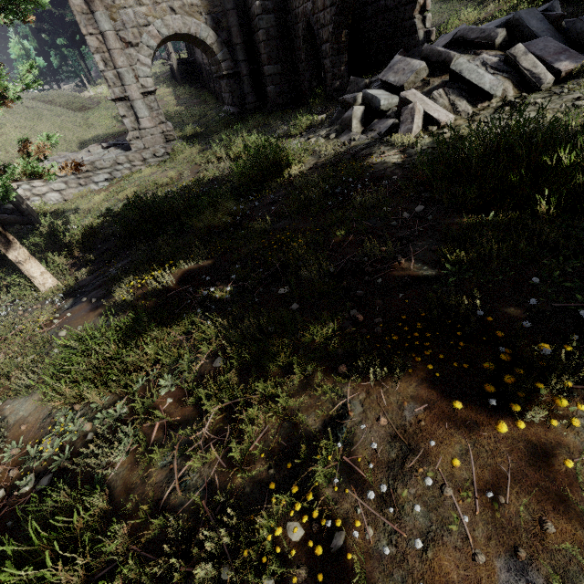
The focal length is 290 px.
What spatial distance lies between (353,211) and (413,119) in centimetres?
293

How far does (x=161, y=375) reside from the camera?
2916 mm

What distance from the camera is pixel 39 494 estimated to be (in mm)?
2477

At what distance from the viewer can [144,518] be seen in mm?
1948

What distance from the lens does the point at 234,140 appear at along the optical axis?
10430 mm

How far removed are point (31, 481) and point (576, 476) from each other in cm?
395

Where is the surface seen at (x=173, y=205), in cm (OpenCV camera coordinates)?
(-299, -218, 739)

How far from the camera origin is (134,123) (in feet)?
48.4

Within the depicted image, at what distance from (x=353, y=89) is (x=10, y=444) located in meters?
10.7

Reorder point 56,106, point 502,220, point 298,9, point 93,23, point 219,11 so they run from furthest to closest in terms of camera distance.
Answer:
point 56,106 > point 219,11 > point 93,23 > point 298,9 > point 502,220

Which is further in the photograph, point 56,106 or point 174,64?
point 174,64

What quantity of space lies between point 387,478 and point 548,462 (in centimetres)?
82

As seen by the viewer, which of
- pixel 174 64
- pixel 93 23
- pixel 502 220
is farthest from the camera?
pixel 174 64

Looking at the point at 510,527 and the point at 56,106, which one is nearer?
the point at 510,527

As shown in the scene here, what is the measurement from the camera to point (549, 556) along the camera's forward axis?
4.22ft

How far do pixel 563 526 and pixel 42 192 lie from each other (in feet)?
62.7

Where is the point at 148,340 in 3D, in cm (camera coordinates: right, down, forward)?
(-155, 53, 315)

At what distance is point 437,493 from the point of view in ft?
5.06

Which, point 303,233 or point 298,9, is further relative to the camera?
point 298,9

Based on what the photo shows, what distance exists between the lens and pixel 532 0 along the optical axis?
11.0 metres

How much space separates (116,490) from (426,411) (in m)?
2.32

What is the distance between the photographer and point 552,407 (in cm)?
162

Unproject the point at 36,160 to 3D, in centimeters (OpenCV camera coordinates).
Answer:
(-493, -254, 563)
